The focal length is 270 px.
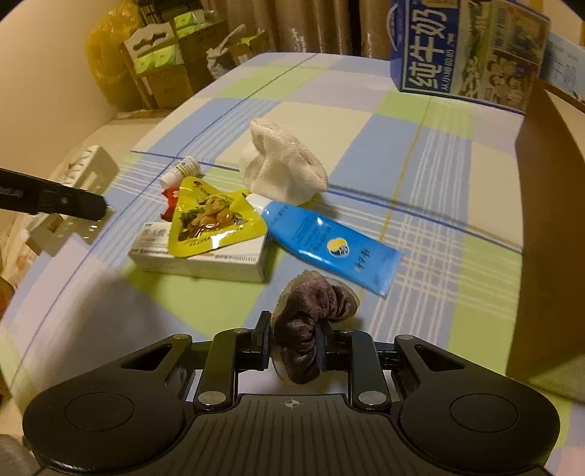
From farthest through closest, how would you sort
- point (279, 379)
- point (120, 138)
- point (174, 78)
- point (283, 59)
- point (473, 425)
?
point (120, 138)
point (174, 78)
point (283, 59)
point (279, 379)
point (473, 425)

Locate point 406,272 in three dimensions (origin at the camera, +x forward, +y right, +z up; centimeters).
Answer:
(20.5, 9.1, -1.5)

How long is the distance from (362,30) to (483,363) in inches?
60.33

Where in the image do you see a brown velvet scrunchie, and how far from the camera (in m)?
(314, 304), 0.123 m

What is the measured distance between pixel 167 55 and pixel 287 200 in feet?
3.503

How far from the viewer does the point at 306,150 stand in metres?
0.215

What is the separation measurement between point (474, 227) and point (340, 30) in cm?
140.9

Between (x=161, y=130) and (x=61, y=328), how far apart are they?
13.89 inches

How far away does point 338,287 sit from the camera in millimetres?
134

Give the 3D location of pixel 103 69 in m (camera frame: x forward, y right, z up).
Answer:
(0.956, -1.013, 0.993)

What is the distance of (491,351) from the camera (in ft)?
0.512

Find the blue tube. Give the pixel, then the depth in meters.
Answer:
(329, 242), 0.223 meters

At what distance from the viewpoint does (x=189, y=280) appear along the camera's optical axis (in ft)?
0.738

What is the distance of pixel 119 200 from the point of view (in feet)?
1.023

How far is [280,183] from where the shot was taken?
0.245 meters

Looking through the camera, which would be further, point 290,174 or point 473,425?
point 290,174

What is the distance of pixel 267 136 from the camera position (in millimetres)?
214

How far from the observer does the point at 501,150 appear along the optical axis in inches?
10.93

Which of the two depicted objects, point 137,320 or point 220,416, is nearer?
point 220,416
